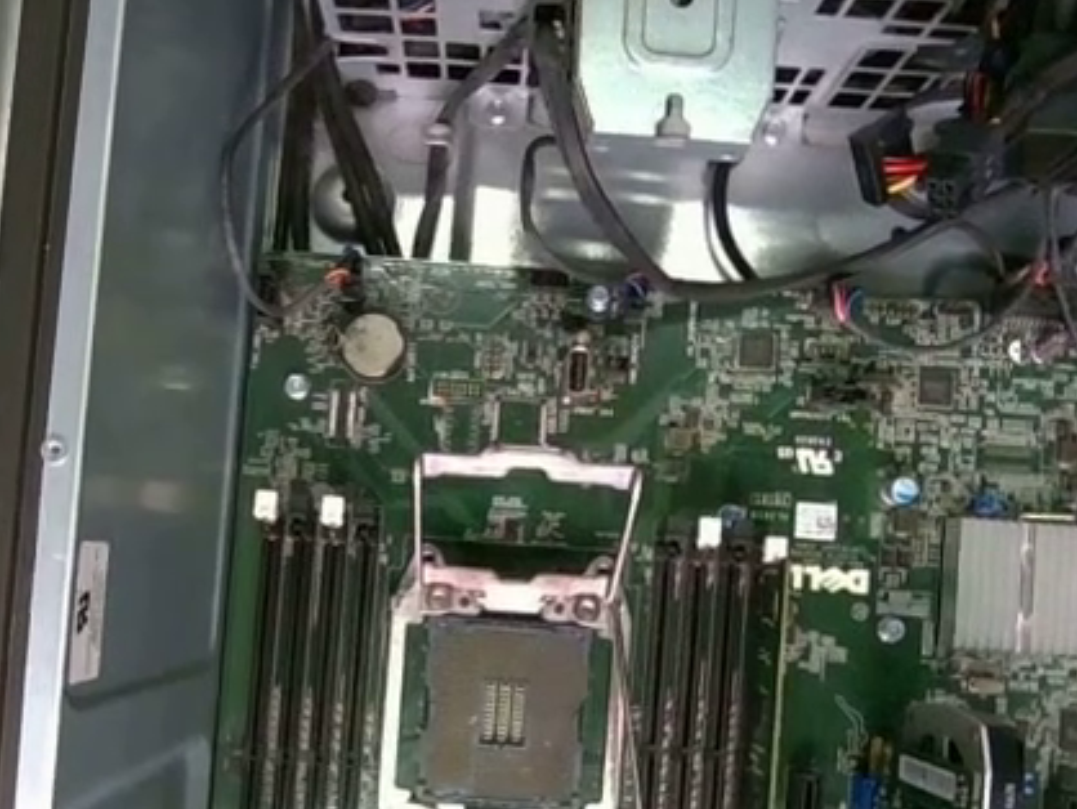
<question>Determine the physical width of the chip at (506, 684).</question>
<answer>Approx. 4.9 centimeters</answer>
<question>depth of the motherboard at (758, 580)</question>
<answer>Approx. 31.6 centimeters</answer>
